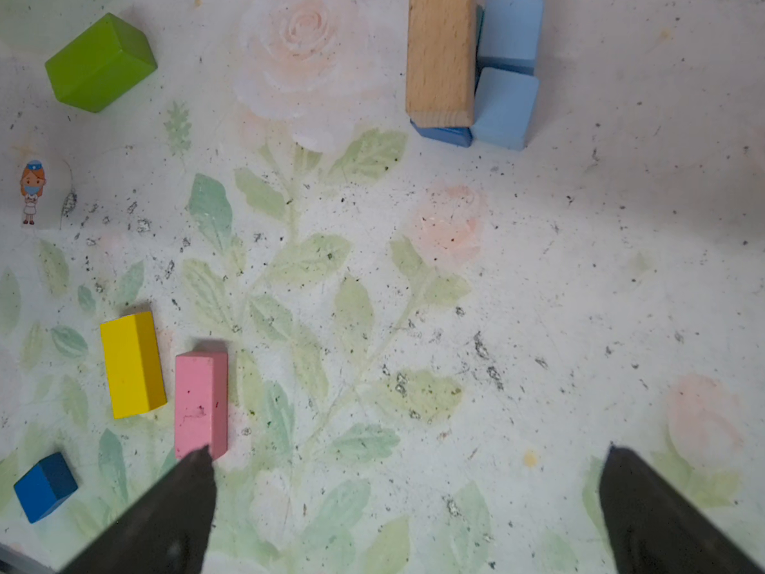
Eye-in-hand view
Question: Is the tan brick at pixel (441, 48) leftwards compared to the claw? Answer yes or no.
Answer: No

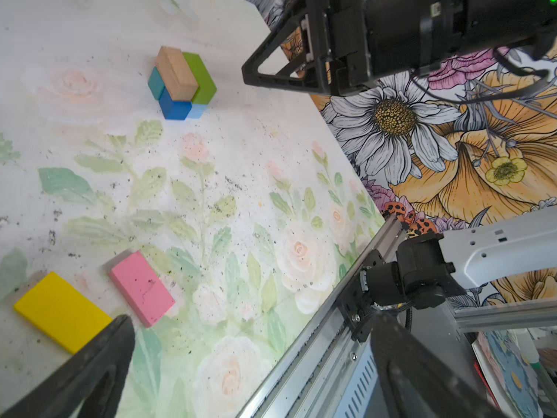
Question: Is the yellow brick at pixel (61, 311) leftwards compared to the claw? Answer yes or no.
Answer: Yes

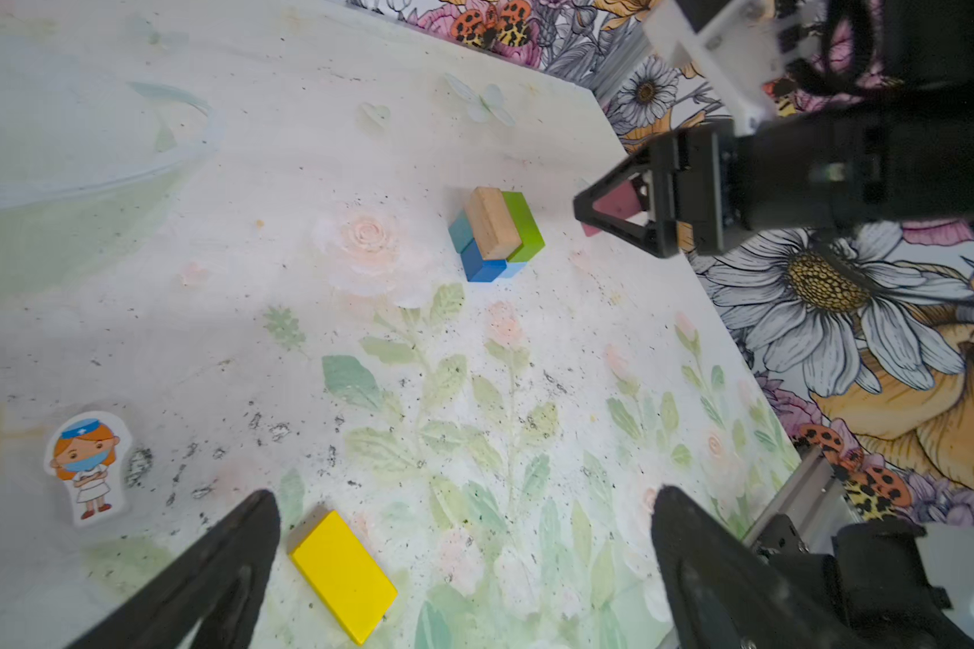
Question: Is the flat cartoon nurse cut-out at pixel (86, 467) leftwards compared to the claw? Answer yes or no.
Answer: Yes

